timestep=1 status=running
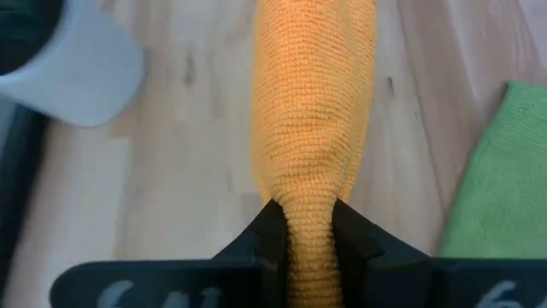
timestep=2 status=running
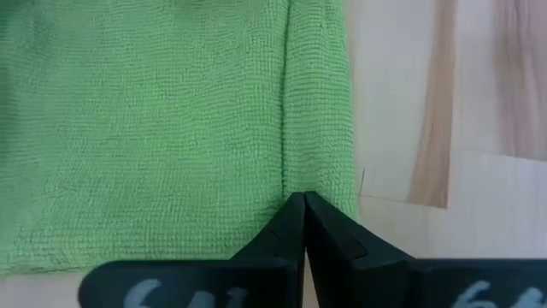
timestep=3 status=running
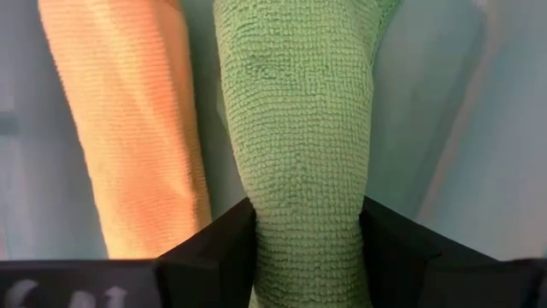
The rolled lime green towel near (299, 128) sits 8.4 cm from the camera.
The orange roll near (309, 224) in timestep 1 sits 8.2 cm from the camera.
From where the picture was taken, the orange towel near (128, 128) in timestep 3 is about 11.1 cm away.
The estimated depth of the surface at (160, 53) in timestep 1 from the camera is 25.8 cm.
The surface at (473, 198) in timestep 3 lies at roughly 12.4 cm from the camera.
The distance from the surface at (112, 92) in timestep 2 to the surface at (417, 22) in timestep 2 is 15.4 cm.
